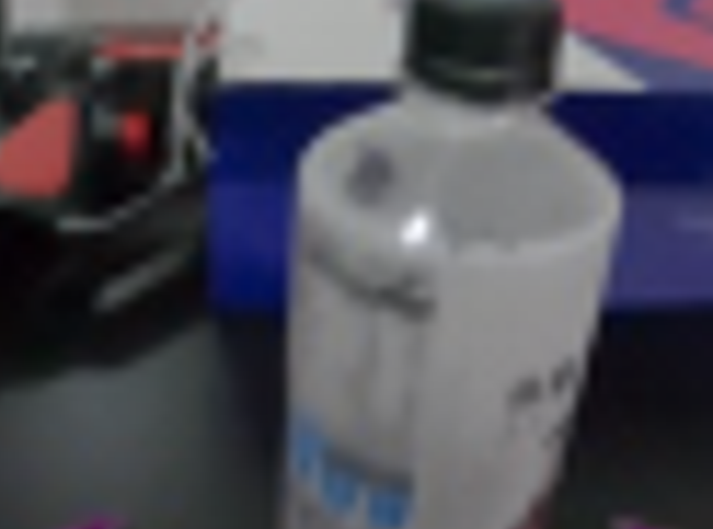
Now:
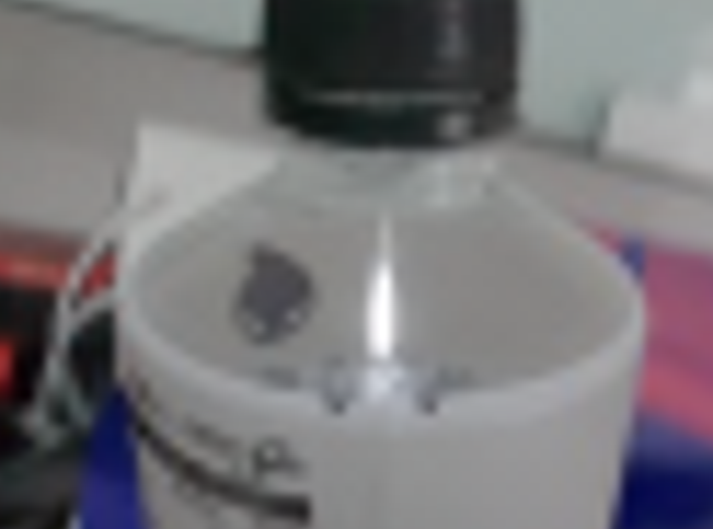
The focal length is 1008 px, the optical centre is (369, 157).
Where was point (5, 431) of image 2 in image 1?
[152, 186]
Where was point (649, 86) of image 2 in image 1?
out of view
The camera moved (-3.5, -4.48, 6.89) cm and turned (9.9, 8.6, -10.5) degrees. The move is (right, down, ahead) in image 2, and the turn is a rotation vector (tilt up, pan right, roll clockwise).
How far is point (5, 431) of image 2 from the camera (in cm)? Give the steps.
Same point in image 1: (152, 186)
Lens distortion: too large to triangulate
Depth ≈ 39.3 cm
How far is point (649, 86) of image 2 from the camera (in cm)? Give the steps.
Same point in image 1: out of view, so can't triangulate
Depth ≈ 86.5 cm
